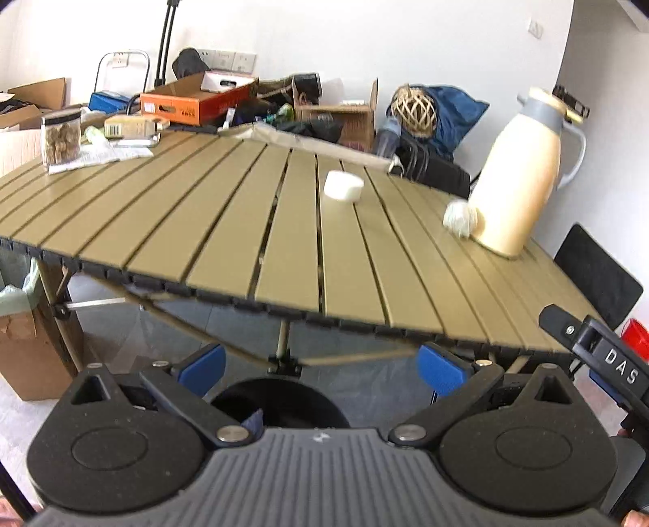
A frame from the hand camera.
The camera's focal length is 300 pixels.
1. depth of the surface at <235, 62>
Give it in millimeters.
990
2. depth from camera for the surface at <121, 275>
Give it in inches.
8.8
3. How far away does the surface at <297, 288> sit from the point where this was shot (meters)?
0.270
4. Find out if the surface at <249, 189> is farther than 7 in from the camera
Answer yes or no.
Yes
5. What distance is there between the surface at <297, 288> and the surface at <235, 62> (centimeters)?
117.9
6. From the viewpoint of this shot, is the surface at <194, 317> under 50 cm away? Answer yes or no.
No
